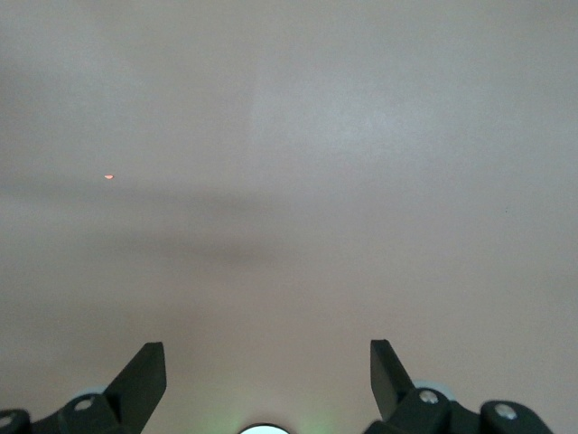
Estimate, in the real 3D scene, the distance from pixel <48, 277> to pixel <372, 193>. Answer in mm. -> About 625 mm
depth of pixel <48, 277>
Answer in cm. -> About 65.6 cm
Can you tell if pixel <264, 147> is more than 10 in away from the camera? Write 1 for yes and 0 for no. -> 1
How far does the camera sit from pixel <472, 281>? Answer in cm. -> About 65.0 cm
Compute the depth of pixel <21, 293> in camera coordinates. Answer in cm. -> About 66.2 cm
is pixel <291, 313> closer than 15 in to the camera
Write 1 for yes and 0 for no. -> 0
